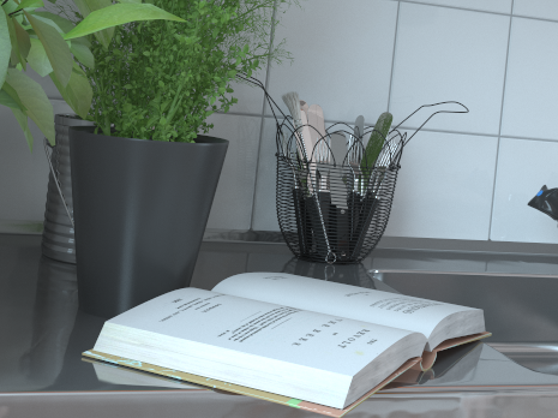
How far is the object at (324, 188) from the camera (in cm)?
143.7
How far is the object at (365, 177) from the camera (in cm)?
146.0
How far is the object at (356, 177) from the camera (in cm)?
144.2
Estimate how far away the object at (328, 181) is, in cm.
144.9
